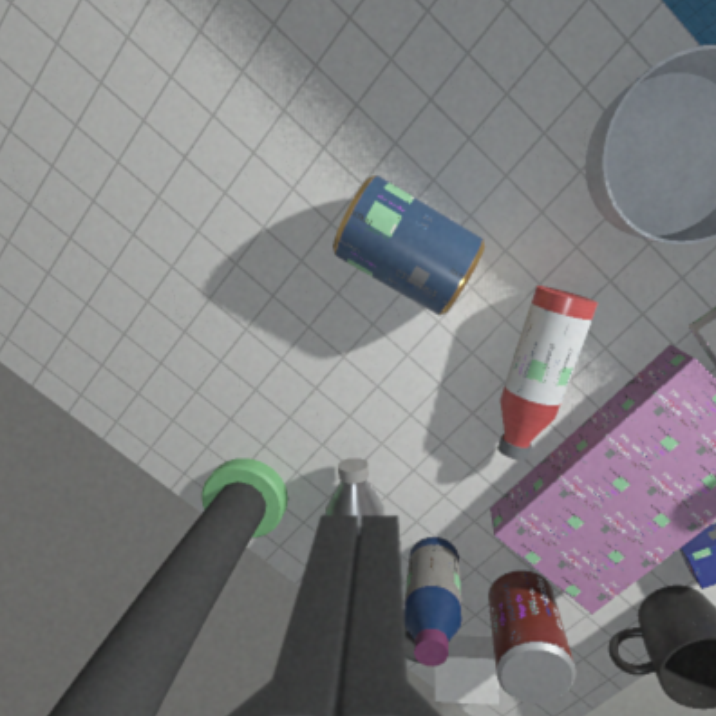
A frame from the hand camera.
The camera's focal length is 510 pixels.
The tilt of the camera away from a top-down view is 18 deg.
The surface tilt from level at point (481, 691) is 0 deg.
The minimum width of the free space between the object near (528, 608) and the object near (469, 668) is 2.9 cm.
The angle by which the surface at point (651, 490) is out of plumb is 90 deg.
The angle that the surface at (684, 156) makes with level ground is 0 deg.
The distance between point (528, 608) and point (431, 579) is 10.5 cm.
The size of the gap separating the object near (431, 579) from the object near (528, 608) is 4.4 cm.
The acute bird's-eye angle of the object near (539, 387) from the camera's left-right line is 78 deg.
